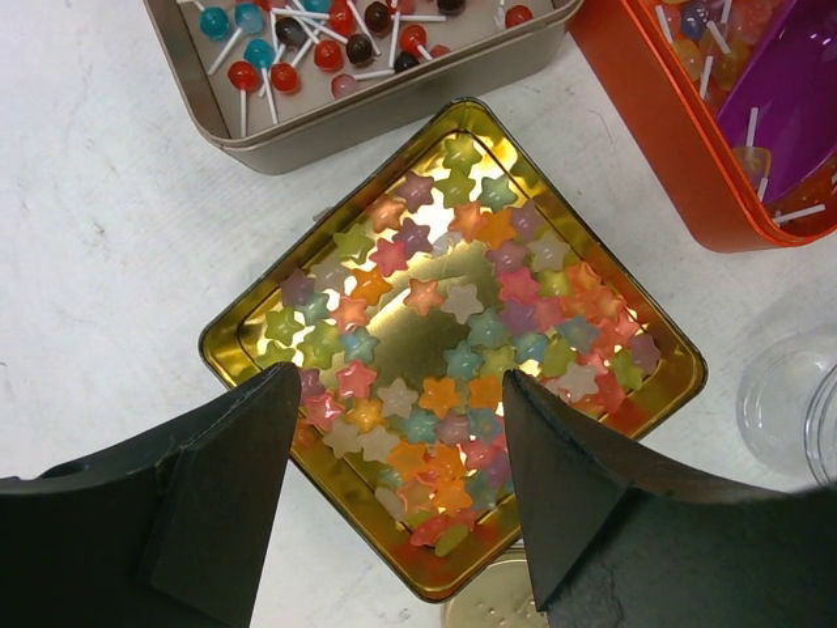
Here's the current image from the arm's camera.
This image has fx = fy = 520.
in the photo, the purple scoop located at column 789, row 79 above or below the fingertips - Above.
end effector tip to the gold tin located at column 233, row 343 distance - 14 cm.
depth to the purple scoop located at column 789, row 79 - 25 cm.
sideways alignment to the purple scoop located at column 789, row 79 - 19 cm to the right.
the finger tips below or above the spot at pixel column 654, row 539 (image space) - Above.
